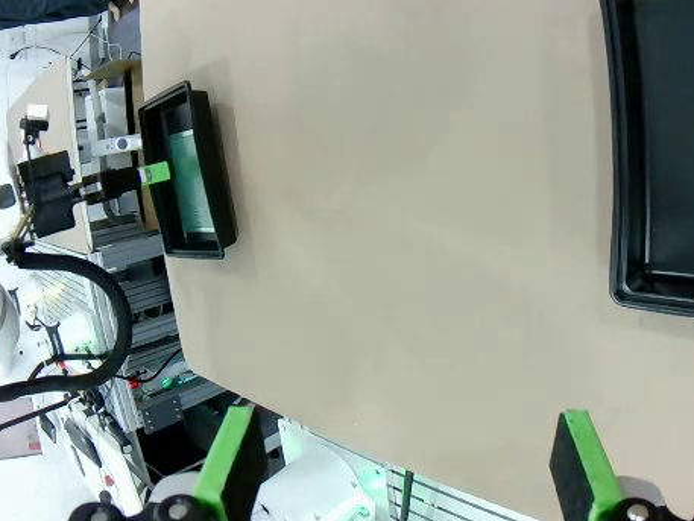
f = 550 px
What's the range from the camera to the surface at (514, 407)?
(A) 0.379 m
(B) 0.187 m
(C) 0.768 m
(A)
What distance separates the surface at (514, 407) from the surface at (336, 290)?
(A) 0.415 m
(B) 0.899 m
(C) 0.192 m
(C)
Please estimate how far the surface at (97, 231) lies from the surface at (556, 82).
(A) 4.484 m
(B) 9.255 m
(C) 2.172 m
(C)
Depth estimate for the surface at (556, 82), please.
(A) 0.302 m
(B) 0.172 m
(A)
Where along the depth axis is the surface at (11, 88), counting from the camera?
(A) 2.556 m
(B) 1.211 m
(A)
